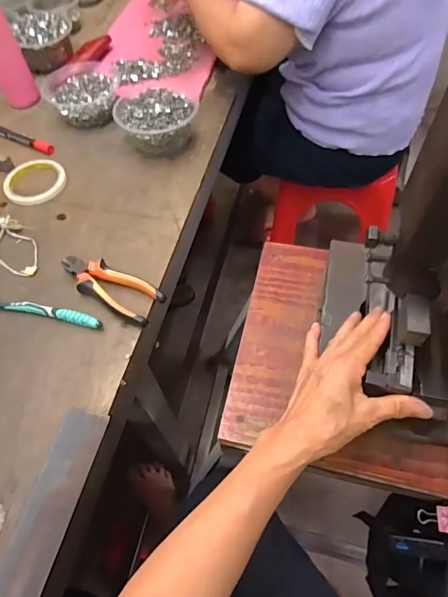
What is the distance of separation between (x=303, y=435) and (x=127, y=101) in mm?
595

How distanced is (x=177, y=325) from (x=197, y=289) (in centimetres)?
13.8

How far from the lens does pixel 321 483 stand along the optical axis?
103.6 centimetres

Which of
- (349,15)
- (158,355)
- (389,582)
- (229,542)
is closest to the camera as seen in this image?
(229,542)

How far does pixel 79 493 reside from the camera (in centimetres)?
40.5

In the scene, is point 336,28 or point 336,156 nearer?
point 336,28

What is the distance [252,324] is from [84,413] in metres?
0.234

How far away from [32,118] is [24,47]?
0.494ft

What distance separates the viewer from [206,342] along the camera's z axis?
113.3cm

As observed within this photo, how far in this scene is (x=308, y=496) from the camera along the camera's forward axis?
1.011 m

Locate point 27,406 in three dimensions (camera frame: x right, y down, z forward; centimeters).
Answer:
(-22.2, 12.2, 46.1)

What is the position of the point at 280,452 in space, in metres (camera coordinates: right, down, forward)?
(0.047, 0.129, 0.342)

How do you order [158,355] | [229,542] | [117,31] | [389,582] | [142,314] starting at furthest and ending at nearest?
[158,355] > [117,31] > [389,582] > [142,314] > [229,542]

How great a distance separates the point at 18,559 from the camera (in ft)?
1.223

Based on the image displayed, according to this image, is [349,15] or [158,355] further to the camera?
[158,355]

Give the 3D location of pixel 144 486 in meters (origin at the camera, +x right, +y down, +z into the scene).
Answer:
(-0.177, 0.419, 0.905)

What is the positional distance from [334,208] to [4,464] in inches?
51.95

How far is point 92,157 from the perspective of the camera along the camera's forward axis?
27.04 inches

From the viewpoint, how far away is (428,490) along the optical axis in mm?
442

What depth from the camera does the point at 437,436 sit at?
0.437 m

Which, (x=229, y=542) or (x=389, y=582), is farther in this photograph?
(x=389, y=582)

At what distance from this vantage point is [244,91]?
82.4cm

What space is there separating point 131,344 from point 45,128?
1.584 ft
